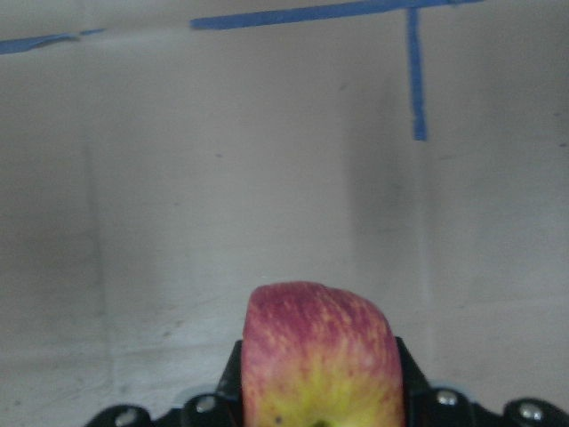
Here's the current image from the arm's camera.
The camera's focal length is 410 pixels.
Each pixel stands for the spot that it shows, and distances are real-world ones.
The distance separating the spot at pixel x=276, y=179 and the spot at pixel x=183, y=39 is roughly 5 inches.
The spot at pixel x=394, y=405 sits 5 inches from the camera.
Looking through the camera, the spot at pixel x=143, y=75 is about 12 inches away.
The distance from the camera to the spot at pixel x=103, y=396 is 12 inches.
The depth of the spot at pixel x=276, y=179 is 12 inches.
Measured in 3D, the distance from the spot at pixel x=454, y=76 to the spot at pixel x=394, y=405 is 11 inches.
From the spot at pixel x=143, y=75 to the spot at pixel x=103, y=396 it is 10 inches.
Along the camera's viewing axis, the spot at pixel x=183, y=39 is 12 inches out.
